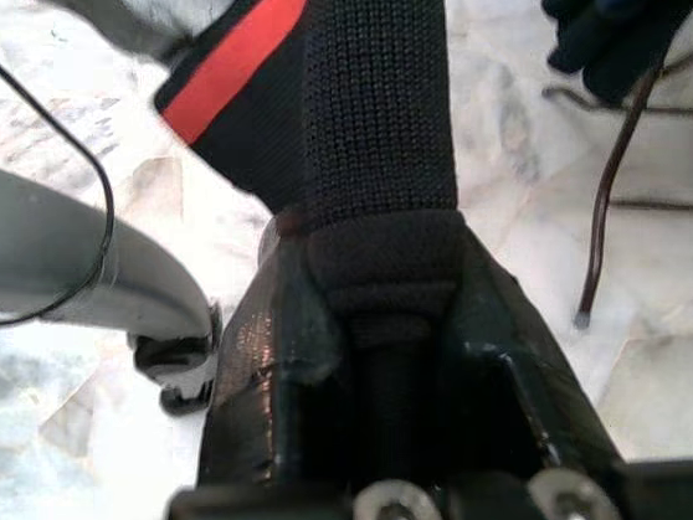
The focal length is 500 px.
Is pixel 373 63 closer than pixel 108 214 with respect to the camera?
Yes

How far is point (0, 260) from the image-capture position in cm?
28.9

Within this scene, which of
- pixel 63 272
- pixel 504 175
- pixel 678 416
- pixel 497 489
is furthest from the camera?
pixel 504 175

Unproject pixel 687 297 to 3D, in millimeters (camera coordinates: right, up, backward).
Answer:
(627, -68, -936)

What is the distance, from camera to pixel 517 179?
1107 mm

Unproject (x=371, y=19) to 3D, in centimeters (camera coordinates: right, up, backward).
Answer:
(0.3, 3.2, -6.6)

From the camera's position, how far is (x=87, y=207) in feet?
1.163

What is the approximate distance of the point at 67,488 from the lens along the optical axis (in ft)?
2.551

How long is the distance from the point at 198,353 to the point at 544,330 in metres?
0.497

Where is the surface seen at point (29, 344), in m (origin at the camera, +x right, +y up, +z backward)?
(-0.569, -0.151, -0.881)

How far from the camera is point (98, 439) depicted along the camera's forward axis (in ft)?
2.644

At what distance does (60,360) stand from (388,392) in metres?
0.962

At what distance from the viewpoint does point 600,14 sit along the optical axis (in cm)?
41.6

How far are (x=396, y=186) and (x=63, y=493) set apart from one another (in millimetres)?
919

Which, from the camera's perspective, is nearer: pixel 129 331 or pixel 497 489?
pixel 497 489

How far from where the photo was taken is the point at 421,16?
0.222 ft

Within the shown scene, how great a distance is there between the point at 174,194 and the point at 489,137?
73.0cm

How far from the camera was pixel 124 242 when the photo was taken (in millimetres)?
379

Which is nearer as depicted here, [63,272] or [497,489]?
[497,489]

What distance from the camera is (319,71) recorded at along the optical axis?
66 millimetres

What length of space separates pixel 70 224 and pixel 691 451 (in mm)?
938

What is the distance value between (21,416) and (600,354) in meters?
0.997

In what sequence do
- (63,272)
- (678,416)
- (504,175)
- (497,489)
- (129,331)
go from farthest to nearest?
1. (504,175)
2. (678,416)
3. (129,331)
4. (63,272)
5. (497,489)
